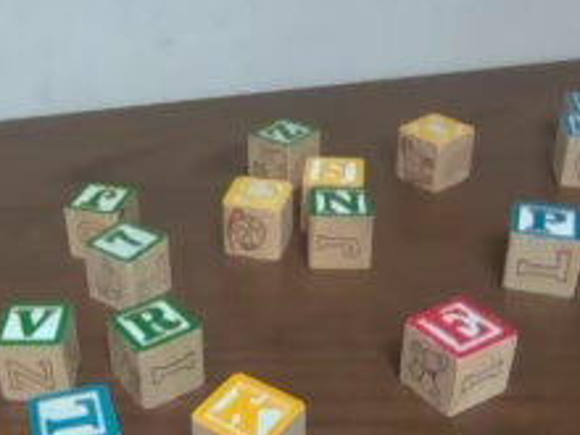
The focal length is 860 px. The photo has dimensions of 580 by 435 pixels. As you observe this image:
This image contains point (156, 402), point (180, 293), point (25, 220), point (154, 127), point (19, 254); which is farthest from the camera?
point (154, 127)

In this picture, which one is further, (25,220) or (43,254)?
(25,220)

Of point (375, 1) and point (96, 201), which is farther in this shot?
point (375, 1)

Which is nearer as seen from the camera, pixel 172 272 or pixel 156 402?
pixel 156 402

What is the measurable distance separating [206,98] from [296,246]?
0.205 metres

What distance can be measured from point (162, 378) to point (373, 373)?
0.289 ft

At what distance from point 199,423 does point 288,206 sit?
0.162 metres

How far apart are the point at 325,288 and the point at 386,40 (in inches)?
10.49

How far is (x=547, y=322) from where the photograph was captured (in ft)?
1.325

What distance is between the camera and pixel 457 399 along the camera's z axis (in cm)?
34.5

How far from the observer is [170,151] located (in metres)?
0.549

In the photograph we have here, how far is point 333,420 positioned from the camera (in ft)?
1.134

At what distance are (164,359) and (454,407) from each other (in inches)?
4.40

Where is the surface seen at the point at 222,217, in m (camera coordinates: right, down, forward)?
(-0.038, 0.000, 0.477)

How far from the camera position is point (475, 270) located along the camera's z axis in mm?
437

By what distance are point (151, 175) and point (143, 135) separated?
0.058 m

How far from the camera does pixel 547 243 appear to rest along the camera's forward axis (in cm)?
40.7

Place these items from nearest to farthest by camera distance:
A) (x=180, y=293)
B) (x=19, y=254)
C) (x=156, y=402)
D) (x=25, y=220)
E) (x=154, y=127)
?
1. (x=156, y=402)
2. (x=180, y=293)
3. (x=19, y=254)
4. (x=25, y=220)
5. (x=154, y=127)

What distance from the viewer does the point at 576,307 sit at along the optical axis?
16.29 inches

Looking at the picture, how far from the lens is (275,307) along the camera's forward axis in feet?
1.338

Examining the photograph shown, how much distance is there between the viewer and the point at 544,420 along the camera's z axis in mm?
351

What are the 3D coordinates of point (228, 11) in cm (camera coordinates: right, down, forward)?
(-4.4, -14.0, 59.4)

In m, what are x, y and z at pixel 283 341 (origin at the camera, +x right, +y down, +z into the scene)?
(-0.005, 0.055, 0.387)
